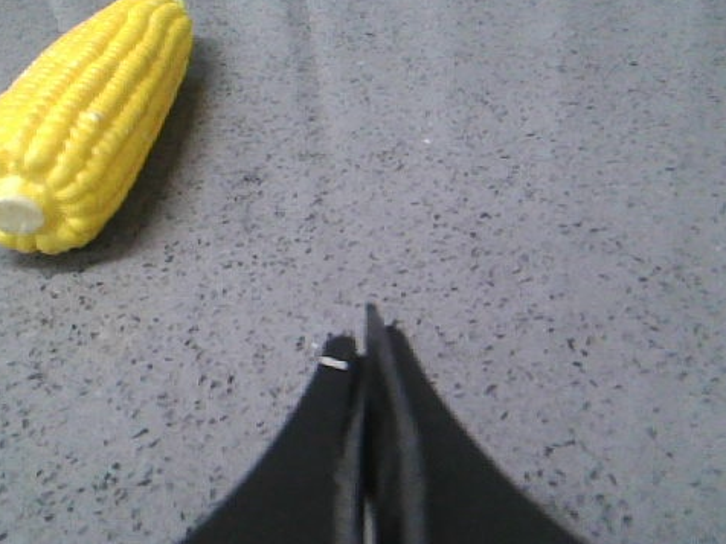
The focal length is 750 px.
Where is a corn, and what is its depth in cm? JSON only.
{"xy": [49, 157], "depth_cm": 22.1}
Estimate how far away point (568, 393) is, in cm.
17.7
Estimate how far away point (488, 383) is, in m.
0.182
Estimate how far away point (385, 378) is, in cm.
9.6
